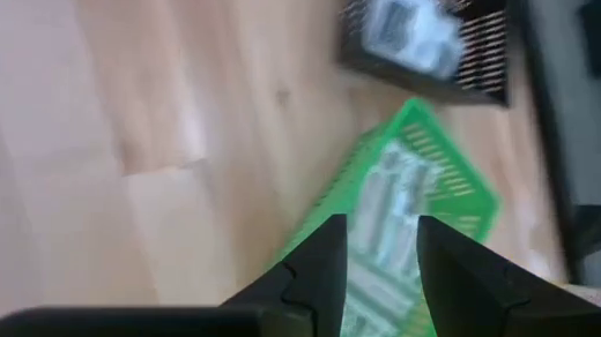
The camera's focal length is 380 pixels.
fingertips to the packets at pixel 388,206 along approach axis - 0.131 m
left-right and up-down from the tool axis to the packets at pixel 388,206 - 0.016 m to the right / 0.058 m down
